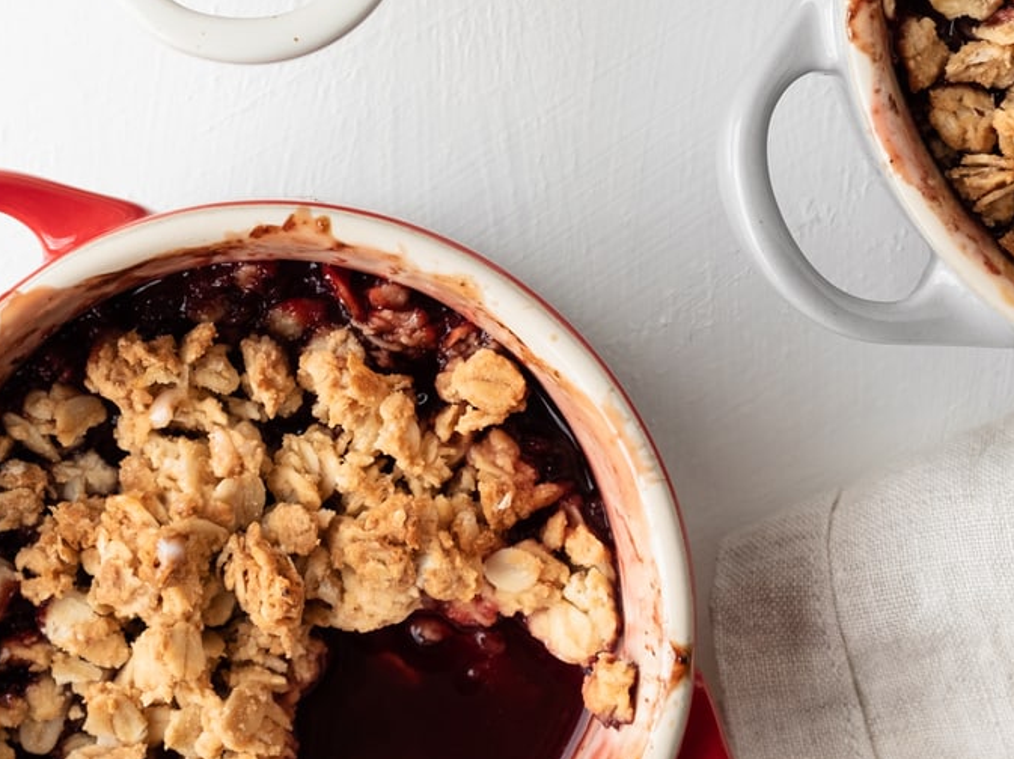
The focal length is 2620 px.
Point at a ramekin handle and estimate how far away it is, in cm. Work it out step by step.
Location: (773, 234)
Endpoints: (758, 60), (904, 342)
Apparent span = sqrt((904 - 758)^2 + (342 - 60)^2) = 318 px
Physical span: about 4.1 cm
Distance = focal length * physical span / apparent span = 2620 * 4.1 / 318 = 33.8 cm
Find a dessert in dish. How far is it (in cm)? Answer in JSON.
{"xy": [268, 595], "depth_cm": 33.5}
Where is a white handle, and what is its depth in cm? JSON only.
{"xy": [264, 26], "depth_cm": 32.8}
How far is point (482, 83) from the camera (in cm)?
37.4
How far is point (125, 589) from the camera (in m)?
0.336
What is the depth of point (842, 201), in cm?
37.8
